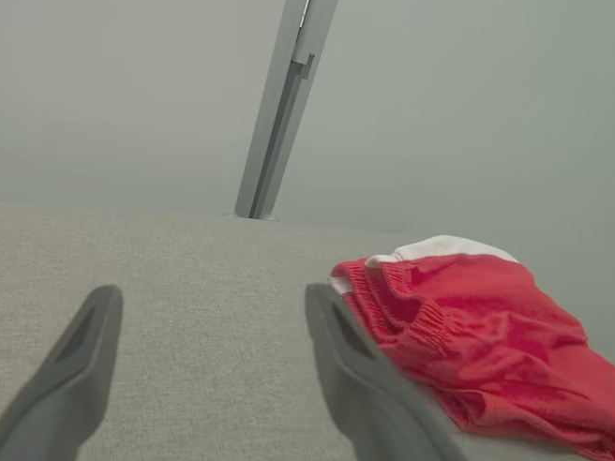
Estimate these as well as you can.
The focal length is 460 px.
Where along the depth axis is the spot at pixel (x=270, y=381), counting from the camera (metres)? A rough figure will do. Digits only.

0.24

Where along the depth axis is the spot at pixel (x=455, y=401), counting from the camera (metres)? A rough figure will do. Digits only.

0.27

Where along the depth axis is the spot at pixel (x=370, y=188), counting from the camera (metres)? A rough figure will do. Digits only.

0.82

Where along the depth axis is the spot at pixel (x=186, y=123), counting from the camera (metres)? A rough figure will do. Digits only.

0.65

Where along the depth axis is the spot at pixel (x=147, y=165), counting from the camera (metres)? A rough figure will do. Digits only.

0.66

Where along the depth axis is the spot at pixel (x=185, y=11), counting from the camera (metres)? A rough figure will do. Digits only.

0.59

